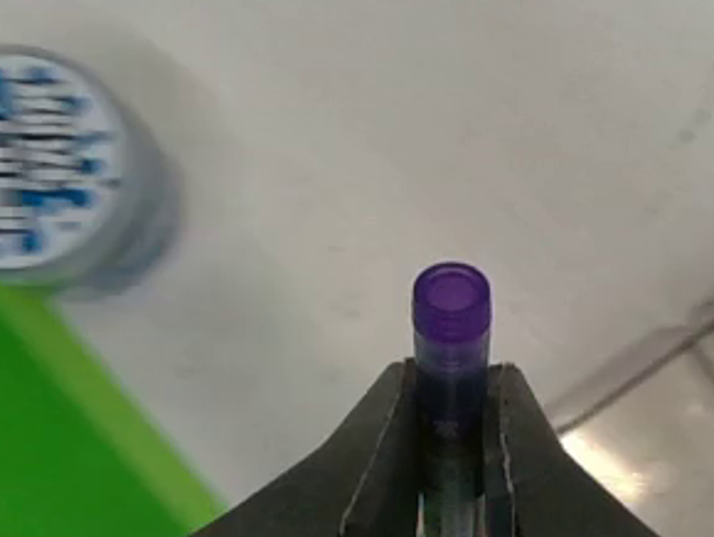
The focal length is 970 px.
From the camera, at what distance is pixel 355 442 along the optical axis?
110mm

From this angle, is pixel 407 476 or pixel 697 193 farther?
pixel 697 193

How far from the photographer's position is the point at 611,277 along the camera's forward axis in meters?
0.335

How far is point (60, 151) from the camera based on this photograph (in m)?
0.272

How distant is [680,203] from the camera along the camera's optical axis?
1.106 feet

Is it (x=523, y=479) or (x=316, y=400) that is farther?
(x=316, y=400)

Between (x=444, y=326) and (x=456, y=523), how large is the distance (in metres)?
0.038

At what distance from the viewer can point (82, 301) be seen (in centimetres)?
33.7

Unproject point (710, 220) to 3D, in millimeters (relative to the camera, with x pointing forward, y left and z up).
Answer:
(336, -128, 18)

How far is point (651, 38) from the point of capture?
1.128 ft

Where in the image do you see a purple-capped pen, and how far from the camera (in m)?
(451,311), 0.116 m

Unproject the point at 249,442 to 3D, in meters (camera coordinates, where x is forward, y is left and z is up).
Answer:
(0.331, 0.035, -0.058)

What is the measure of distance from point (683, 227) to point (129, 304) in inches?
7.65

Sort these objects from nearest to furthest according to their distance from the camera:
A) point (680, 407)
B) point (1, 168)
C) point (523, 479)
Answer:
point (523, 479)
point (1, 168)
point (680, 407)

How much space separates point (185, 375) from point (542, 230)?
0.432ft

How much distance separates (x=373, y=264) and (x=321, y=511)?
24.9cm

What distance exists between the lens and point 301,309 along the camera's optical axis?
1.100 ft

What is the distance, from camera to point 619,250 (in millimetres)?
336
